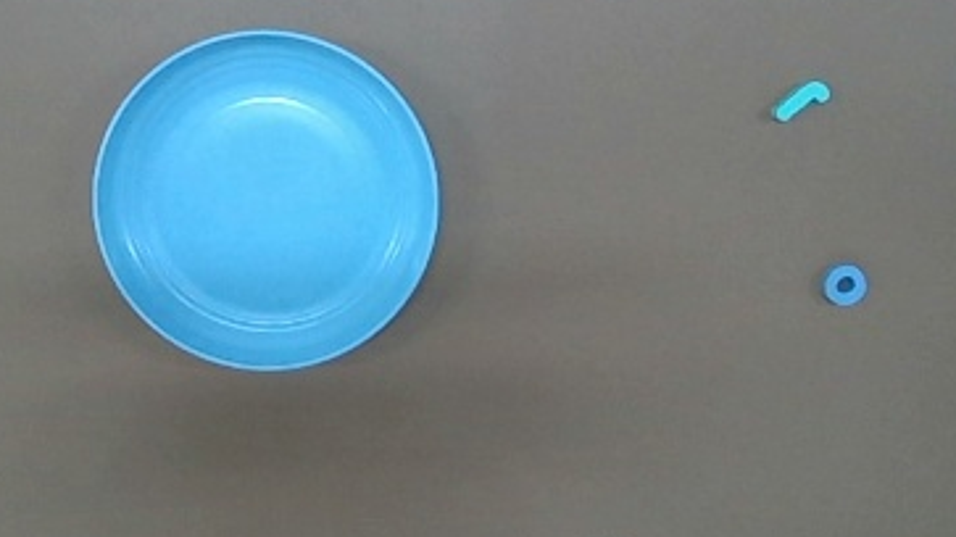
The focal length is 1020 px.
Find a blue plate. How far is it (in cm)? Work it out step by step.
Position in the image: (267, 201)
Endpoints: (93, 200), (441, 200)
Apparent size = 441 − 93 = 348 px
Actual size ≈ 20.0 cm
Distance from the camera = focal length × actual size ÷ apparent size = 1020 × 20.0 ÷ 348 = 58.6 cm
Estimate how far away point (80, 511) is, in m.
0.637
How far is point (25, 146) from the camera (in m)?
0.605
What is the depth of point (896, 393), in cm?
62.7
